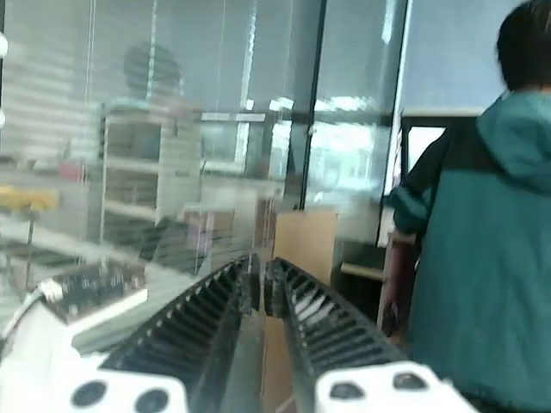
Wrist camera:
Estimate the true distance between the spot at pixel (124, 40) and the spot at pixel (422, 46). 200.2 centimeters.
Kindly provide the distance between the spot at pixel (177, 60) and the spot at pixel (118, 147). 27.0 centimeters.
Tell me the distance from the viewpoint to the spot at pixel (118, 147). 84.6 centimeters.
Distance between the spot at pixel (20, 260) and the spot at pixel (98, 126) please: 29.5 centimeters.
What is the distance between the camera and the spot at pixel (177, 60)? 95.1 centimeters.
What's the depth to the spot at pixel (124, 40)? 82.1 centimeters.
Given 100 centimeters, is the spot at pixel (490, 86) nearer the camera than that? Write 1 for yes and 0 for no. 0
